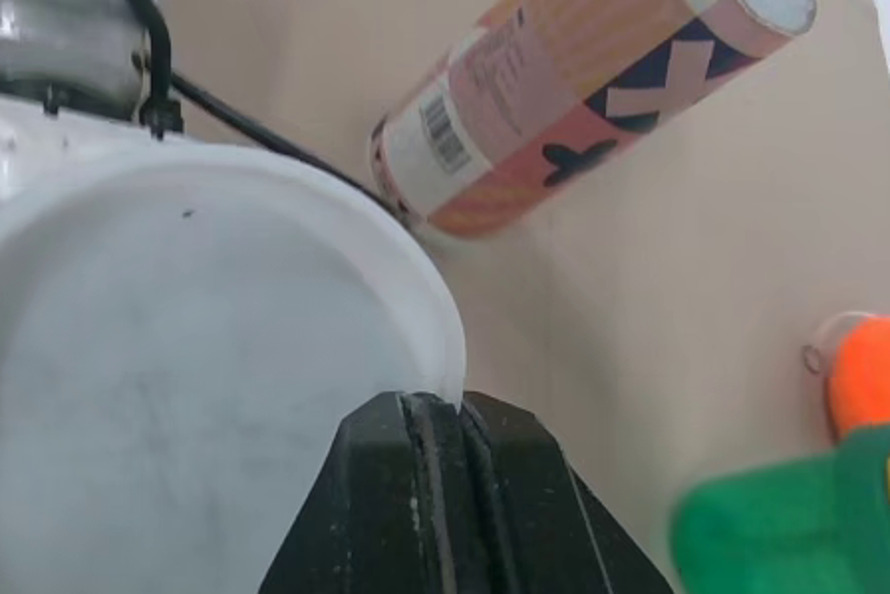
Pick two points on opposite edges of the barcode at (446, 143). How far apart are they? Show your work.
Actual size ≈ 2.7 cm
Edge pixels: (428, 102), (458, 169)
Apparent size = √((458 − 428)² + (169 − 102)²) = 73 px
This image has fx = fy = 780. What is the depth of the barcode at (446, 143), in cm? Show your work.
Depth = focal length × actual size ÷ apparent size = 780 × 2.7 ÷ 73 = 28.8 cm
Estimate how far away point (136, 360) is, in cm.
10.3
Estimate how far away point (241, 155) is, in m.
0.096
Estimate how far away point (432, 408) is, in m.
0.081
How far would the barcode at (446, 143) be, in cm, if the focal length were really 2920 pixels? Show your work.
Depth = focal length × actual size ÷ apparent size = 2920 × 2.7 ÷ 73 = 108.0 cm
